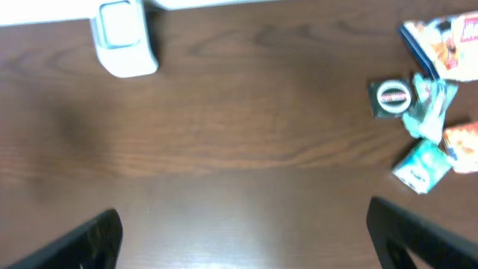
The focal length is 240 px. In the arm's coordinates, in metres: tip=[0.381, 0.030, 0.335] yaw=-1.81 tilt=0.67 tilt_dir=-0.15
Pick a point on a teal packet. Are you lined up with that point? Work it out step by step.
Teal packet: at (423, 167)
Going straight down, the gripper lands at: (251, 199)
Gap right in the picture ~ 0.283 m
Gap up in the picture ~ 0.052 m
Picture right, in the arm's axes = (cos(yaw), sin(yaw)) = (cos(-1.81), sin(-1.81)) = (-0.237, -0.972)
Picture up, in the arm's axes = (-sin(yaw), cos(yaw)) = (0.972, -0.237)
Move = gap right * picture right + gap up * picture up = 0.283 * (-0.237, -0.972) + 0.052 * (0.972, -0.237) = (-0.017, -0.287) m
New position = tip + move = (0.381, 0.030) + (-0.017, -0.287) = (0.364, -0.257) m
Distance to move = sqrt((-0.017)**2 + (-0.287)**2) = 0.288 m
Lined up (within 0.02 m)? 0.288 >= 0.02, so no
